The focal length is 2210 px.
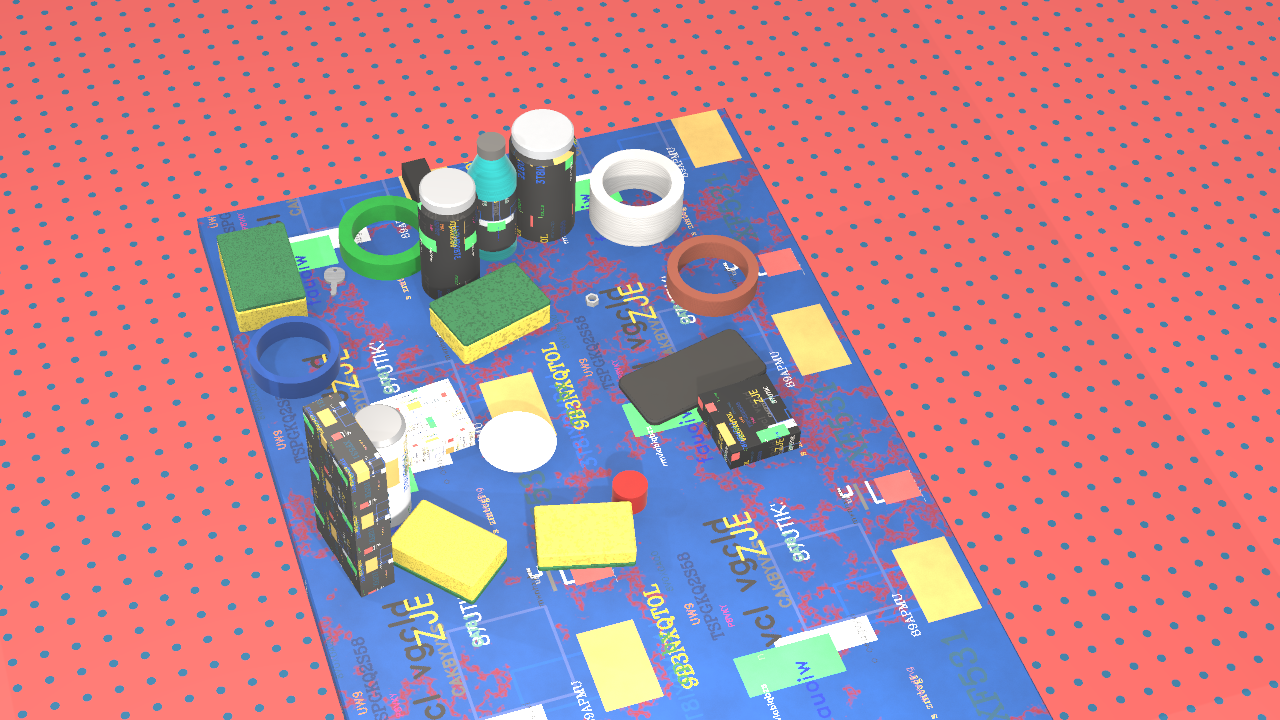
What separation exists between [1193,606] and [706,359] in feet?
3.006

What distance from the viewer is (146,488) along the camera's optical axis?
2925 mm

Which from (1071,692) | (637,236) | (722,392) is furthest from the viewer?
(1071,692)

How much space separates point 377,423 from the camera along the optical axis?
2.065m

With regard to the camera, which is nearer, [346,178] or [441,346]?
[441,346]

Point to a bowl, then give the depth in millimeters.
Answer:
[517,441], 2224 millimeters

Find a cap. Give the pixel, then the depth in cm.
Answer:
(630,489), 216.1 cm

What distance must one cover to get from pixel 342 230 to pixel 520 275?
0.206 meters

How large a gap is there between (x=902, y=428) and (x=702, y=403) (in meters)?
0.857

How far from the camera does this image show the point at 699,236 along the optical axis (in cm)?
239.4

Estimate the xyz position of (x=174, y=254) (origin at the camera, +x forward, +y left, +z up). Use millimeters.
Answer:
(3205, 675, 153)

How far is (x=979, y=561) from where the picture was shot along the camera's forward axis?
2.898 m

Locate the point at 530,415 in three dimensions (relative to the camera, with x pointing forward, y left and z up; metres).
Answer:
(2.233, 0.111, -0.056)

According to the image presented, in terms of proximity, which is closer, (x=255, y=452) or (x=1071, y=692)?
(x=1071, y=692)

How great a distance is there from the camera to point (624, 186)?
2.467 metres

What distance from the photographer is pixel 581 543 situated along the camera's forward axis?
2.117 m

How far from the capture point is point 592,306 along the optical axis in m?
2.352

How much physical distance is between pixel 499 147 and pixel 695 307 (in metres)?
0.268

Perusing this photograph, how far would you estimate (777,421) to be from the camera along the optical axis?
2222 millimetres
